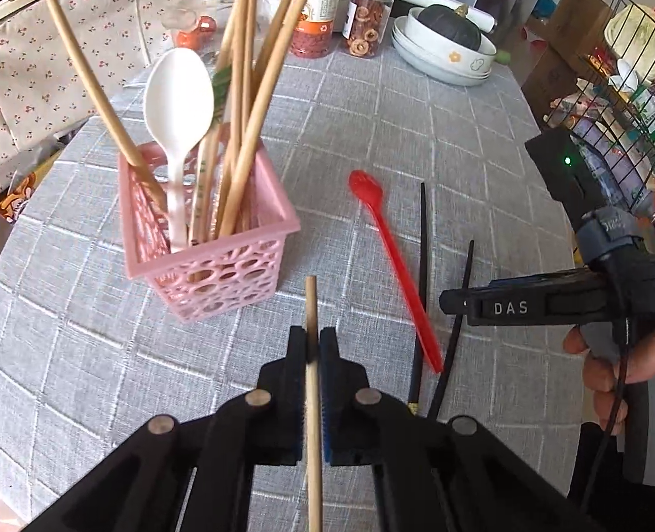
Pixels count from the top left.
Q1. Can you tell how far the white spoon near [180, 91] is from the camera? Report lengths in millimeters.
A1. Maybe 118 mm.

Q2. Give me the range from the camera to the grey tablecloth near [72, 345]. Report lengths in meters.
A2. It's about 0.169 m away.

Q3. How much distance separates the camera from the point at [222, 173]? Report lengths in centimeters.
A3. 15.4 cm or so.

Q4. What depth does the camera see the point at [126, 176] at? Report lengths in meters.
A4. Its depth is about 0.124 m.

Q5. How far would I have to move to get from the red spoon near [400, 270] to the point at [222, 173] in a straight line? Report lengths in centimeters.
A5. Looks like 15.0 cm.

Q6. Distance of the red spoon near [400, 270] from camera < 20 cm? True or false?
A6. false

